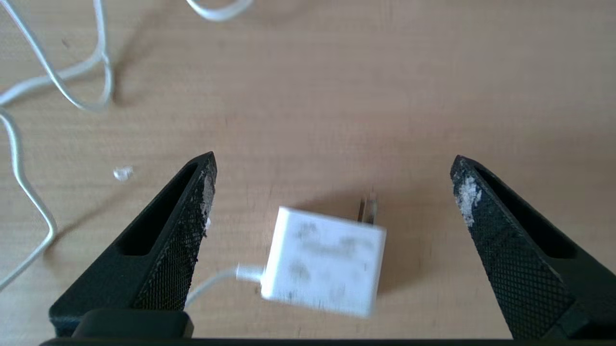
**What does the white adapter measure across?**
approx. 0.051 m

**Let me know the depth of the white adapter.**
approx. 0.141 m

